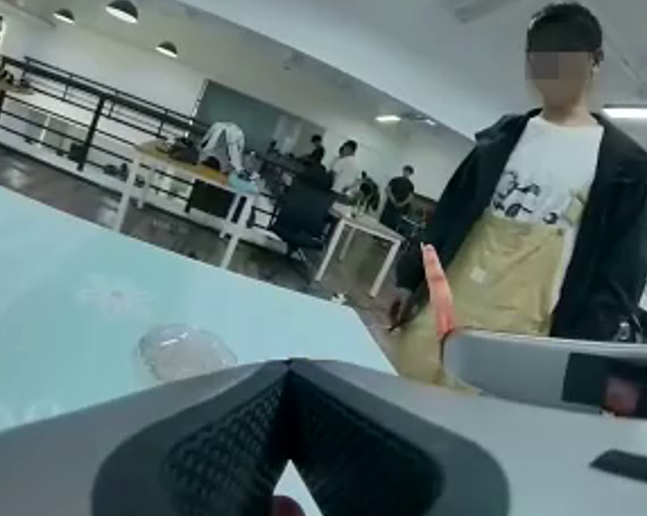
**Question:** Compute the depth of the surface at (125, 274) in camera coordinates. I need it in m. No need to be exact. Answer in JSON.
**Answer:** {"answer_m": 0.65}

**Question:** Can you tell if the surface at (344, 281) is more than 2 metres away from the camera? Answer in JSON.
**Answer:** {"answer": true}

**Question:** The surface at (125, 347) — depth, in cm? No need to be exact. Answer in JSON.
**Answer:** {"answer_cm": 48}

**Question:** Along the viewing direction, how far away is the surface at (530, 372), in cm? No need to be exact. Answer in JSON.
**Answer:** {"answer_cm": 12}

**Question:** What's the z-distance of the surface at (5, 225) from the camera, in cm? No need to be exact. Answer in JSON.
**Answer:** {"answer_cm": 55}

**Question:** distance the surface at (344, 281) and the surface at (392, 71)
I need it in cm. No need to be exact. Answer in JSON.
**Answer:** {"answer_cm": 219}

